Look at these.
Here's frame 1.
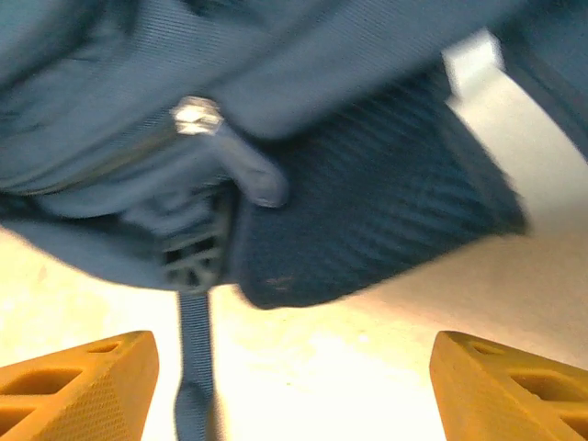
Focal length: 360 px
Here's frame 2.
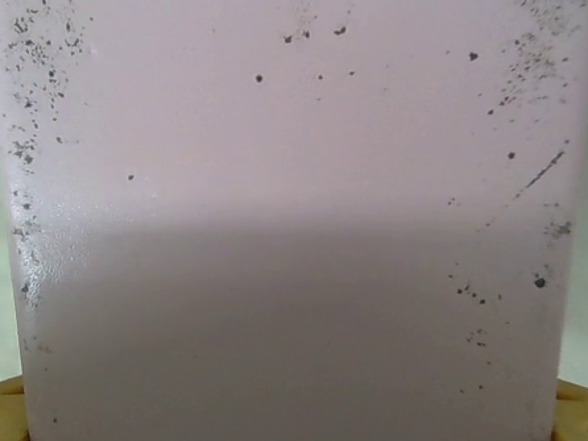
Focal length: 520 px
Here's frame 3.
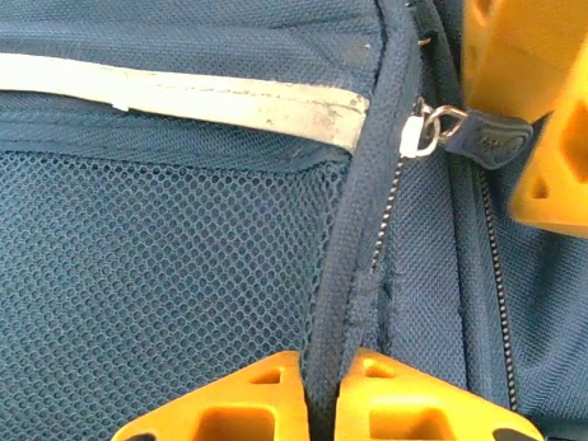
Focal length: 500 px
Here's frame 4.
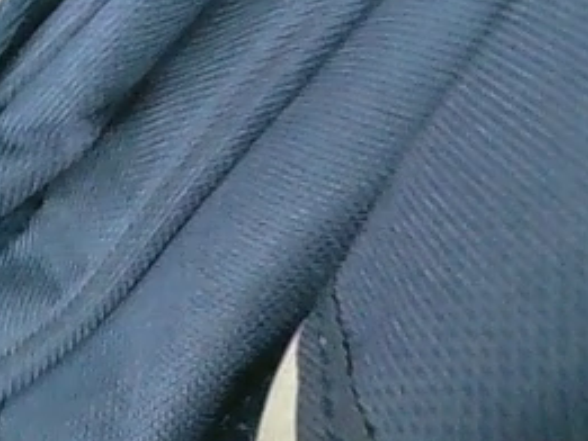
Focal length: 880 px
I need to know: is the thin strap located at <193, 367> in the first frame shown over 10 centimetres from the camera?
yes
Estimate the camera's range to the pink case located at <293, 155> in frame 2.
That's 5.9 centimetres.
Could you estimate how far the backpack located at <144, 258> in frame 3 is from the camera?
Approximately 11.9 centimetres.
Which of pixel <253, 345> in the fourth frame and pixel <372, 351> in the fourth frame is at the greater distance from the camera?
I think pixel <253, 345> in the fourth frame.
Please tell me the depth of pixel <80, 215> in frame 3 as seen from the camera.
Close to 12.6 centimetres.
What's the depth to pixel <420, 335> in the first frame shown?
12.1 centimetres.
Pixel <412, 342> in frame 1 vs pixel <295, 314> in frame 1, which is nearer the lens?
Pixel <412, 342> in frame 1 sits closer.
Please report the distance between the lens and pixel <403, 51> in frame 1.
It's 8.5 centimetres away.
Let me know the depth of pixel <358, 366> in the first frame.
Around 13.1 centimetres.
